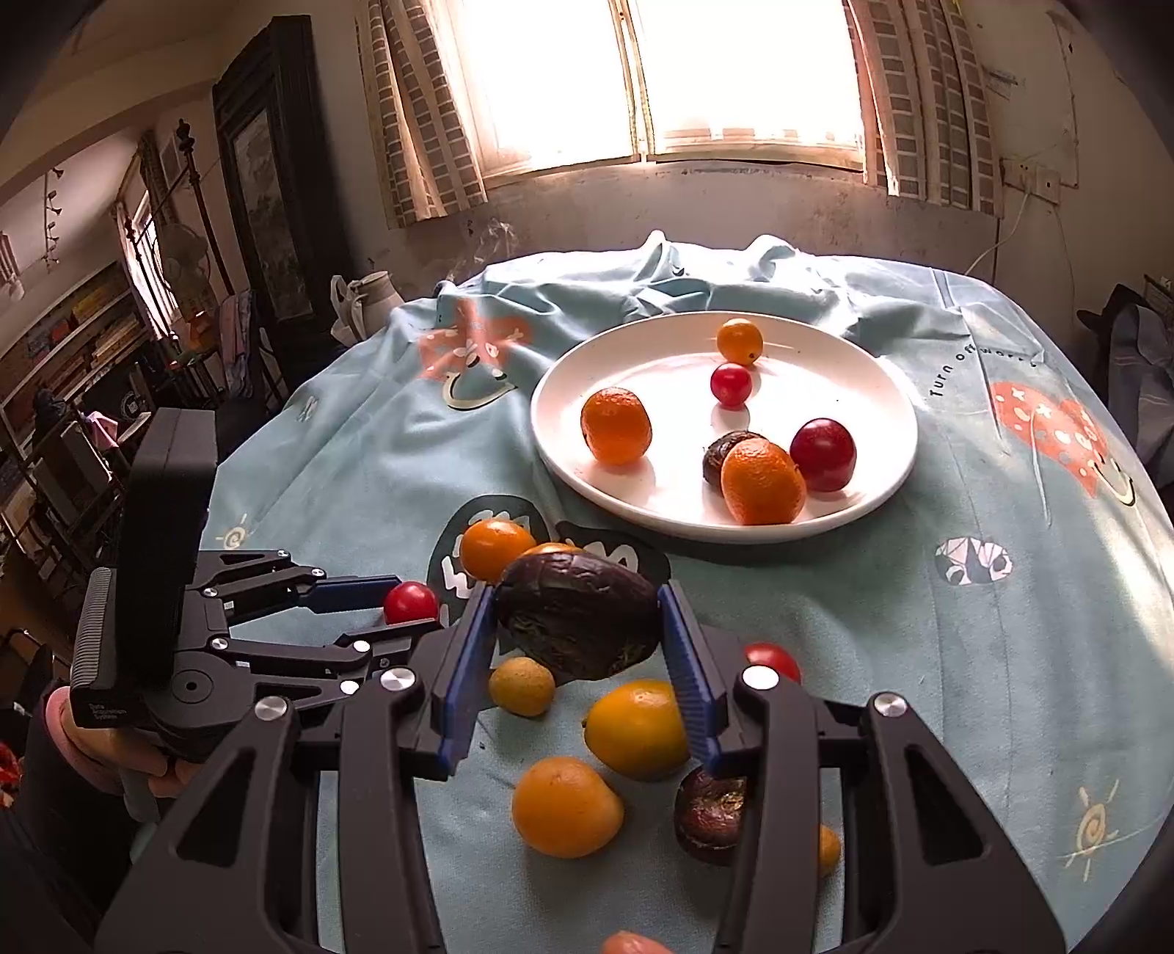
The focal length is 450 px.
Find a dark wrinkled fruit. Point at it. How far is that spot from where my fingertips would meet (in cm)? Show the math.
Where the fingertips would meet: pixel (585, 603), depth ≈ 12.9 cm
Dark wrinkled fruit: pixel (577, 615), depth ≈ 10.3 cm
Ahead = object depth − fingertip depth = 10.3 − 12.9 = -2.6 cm
Right of the fingertips ≈ -0.2 cm
Down from the fingertips ≈ -0.5 cm
Straight-line distance = √(ahead² + right² + down²) = √((-2.6)² + (-0.2)² + (-0.5)²) = 2.7 cm
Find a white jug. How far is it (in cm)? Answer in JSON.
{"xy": [367, 298], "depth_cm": 96.0}
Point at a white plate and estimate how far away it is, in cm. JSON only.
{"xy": [866, 412], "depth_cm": 26.7}
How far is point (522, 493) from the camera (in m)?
0.274
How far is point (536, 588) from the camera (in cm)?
10.6
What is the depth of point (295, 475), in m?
0.346
